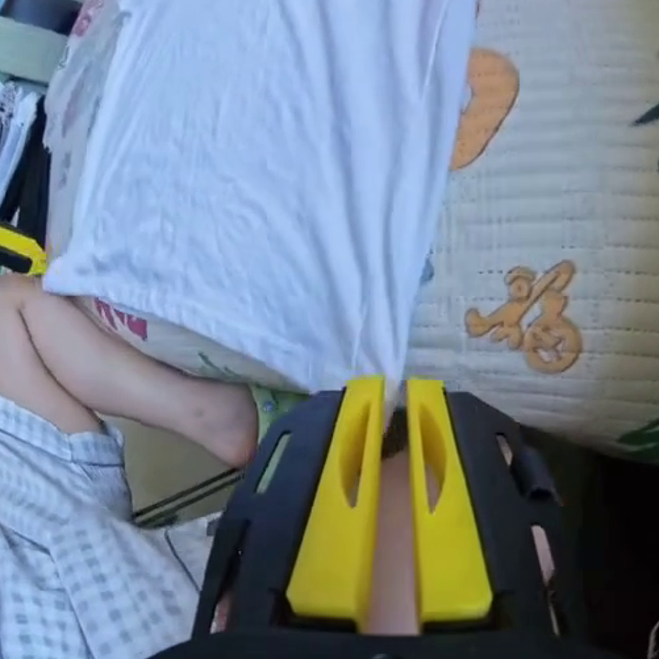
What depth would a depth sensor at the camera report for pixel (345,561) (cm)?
6.0 cm.
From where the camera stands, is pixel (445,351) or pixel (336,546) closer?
Pixel (336,546).
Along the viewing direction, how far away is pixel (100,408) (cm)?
47.4 cm.
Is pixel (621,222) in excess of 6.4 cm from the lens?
Yes.
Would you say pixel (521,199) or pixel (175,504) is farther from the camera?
Pixel (175,504).
